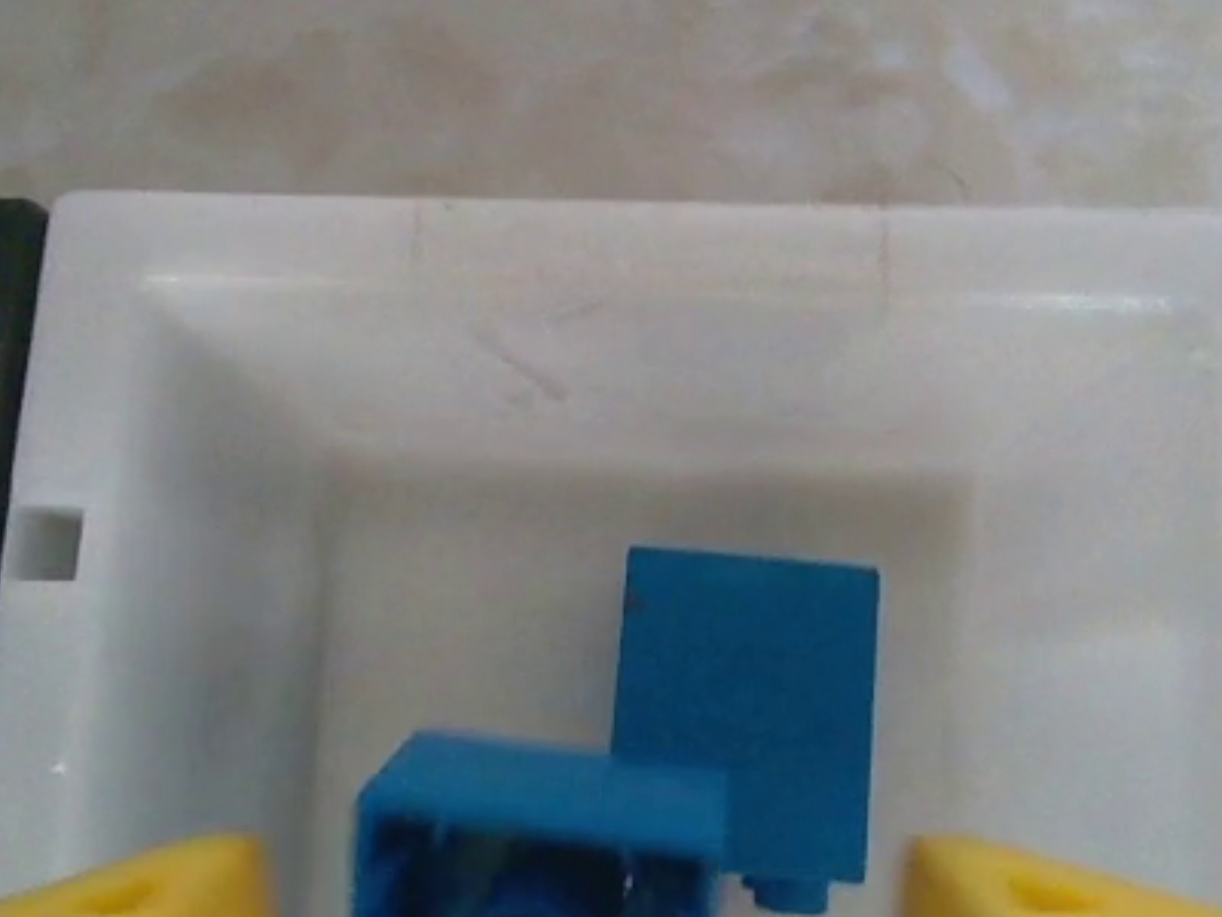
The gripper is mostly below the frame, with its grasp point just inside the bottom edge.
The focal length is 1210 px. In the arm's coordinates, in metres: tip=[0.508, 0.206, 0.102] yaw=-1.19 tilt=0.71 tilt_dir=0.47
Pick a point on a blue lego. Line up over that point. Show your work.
Blue lego: at (746, 673)
Spot straight below the gripper: (590, 886)
Gap right in the picture: about 0.017 m
Gap up in the picture: about 0.020 m
Picture right, in the arm's axes = (cos(yaw), sin(yaw)) = (cos(-1.19), sin(-1.19)) = (0.372, -0.928)
Picture up, in the arm's axes = (-sin(yaw), cos(yaw)) = (0.928, 0.372)
Move = gap right * picture right + gap up * picture up = 0.017 * (0.372, -0.928) + 0.020 * (0.928, 0.372) = (0.025, -0.008) m
Goal = tip + move = (0.508, 0.206) + (0.025, -0.008) = (0.533, 0.198) m
Length of the move = sqrt(0.025^2 + (-0.008)^2) = 0.026 m
Lined up to begin with (within 0.02 m)? 0.026 >= 0.02, so no
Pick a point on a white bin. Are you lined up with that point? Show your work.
White bin: at (352, 447)
Spot straight below the gripper: (590, 886)
Gap right in the picture: about -0.042 m
Gap up in the picture: about 0.058 m
Picture right, in the arm's axes = (cos(yaw), sin(yaw)) = (cos(-1.19), sin(-1.19)) = (0.372, -0.928)
Picture up, in the arm's axes = (-sin(yaw), cos(yaw)) = (0.928, 0.372)
Move = gap right * picture right + gap up * picture up = -0.042 * (0.372, -0.928) + 0.058 * (0.928, 0.372) = (0.038, 0.061) m
Goal = tip + move = (0.508, 0.206) + (0.038, 0.061) = (0.546, 0.267) m
Length of the move = sqrt(0.038^2 + 0.061^2) = 0.072 m
Lined up (within 0.02 m)? 0.072 >= 0.02, so no
